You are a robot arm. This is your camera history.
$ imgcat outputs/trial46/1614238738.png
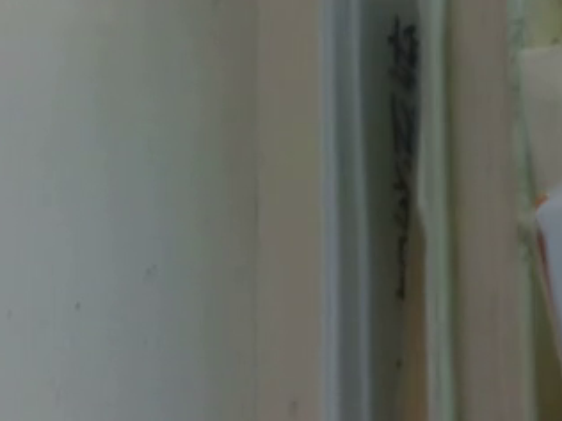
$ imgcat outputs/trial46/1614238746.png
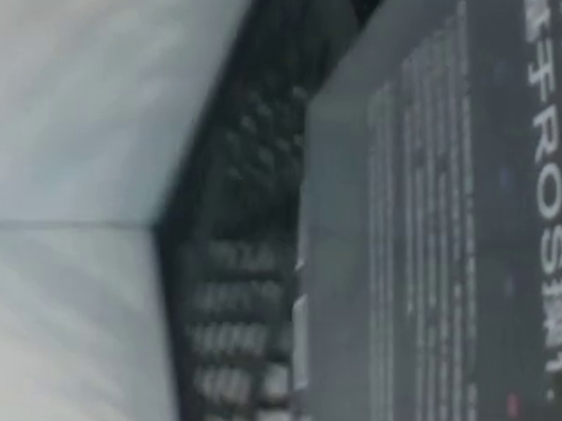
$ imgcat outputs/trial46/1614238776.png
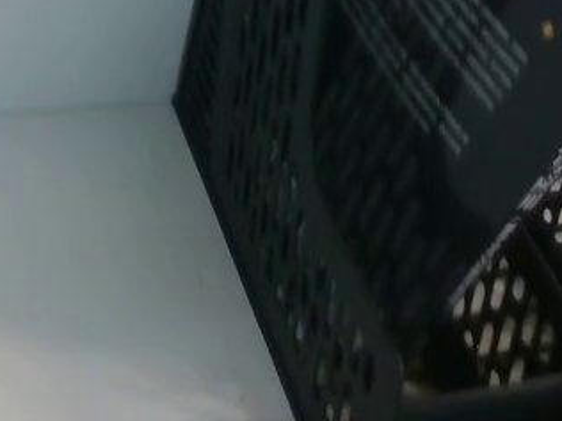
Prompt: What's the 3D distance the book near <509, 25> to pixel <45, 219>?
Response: 10.2 inches

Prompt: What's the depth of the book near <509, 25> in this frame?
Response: 15.9 inches

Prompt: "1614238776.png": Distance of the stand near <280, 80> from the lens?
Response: 19.3 inches

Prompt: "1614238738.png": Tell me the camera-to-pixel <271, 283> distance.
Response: 12.5 inches

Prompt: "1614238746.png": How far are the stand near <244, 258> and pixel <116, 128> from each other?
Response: 4.1 inches

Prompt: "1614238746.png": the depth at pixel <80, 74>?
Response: 19.5 inches

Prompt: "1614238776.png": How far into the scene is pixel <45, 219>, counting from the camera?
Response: 21.4 inches

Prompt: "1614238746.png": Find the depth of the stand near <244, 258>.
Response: 19.3 inches

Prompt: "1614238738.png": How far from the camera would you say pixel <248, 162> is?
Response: 12.9 inches

